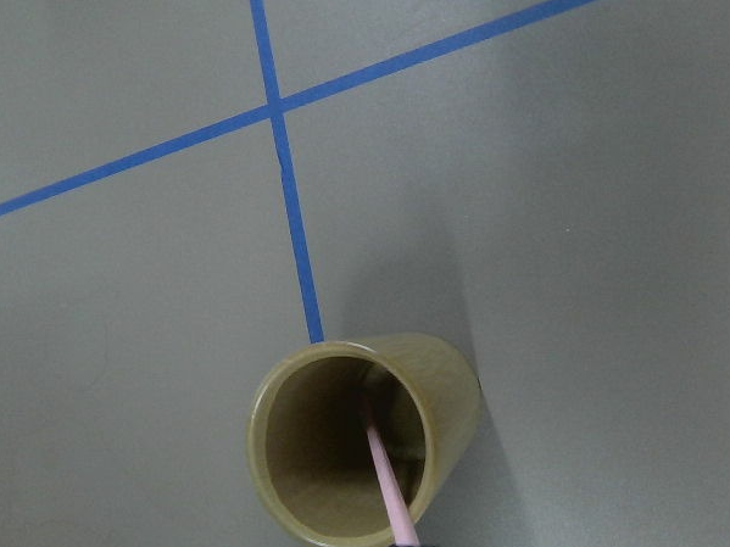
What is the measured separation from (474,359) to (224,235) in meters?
0.192

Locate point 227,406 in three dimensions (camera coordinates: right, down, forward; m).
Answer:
(-0.094, 0.091, 0.387)

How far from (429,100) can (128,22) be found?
0.257m

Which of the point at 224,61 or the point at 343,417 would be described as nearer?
the point at 343,417

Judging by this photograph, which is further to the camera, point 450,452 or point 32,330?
point 32,330

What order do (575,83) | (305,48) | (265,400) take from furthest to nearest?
(305,48), (575,83), (265,400)

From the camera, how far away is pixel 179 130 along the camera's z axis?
417mm

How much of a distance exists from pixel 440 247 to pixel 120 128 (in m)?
0.270

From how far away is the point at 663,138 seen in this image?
0.309 metres

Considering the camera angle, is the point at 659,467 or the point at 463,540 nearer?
the point at 659,467

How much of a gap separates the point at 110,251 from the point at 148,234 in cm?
3.6

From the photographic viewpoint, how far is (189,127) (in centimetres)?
41.4

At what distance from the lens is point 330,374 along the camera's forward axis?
0.968 ft

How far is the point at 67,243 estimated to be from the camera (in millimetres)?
445

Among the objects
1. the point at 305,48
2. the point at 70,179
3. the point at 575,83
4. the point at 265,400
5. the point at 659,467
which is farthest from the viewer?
the point at 70,179

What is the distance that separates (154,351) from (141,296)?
0.042m

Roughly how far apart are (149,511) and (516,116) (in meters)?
0.364

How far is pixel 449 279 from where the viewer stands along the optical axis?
0.342m

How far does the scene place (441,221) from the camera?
34.7cm

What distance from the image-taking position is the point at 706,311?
296 mm

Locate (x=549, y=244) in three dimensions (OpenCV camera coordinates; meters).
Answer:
(0.106, -0.017, 0.325)

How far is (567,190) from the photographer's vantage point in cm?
32.4

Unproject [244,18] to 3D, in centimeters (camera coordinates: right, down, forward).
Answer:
(-8.7, -18.4, 40.6)
